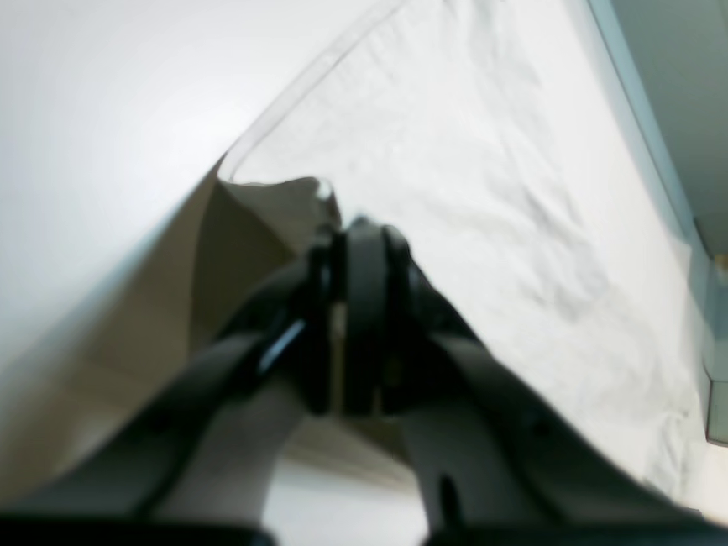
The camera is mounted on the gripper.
Which is the more faraway one, pixel column 103, row 360 or pixel column 398, row 36? Tell me briefly. -> Pixel column 398, row 36, by depth.
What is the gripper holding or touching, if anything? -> The edge of a white cloth.
Which is at less depth: the t-shirt located at column 473, row 186 or pixel column 336, row 471? Tell me briefly. -> Pixel column 336, row 471 is nearer.
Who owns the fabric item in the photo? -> Can't tell from the photo.
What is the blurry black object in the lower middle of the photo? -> The gripper.
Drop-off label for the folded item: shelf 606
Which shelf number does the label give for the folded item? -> The label gives shelf 606.
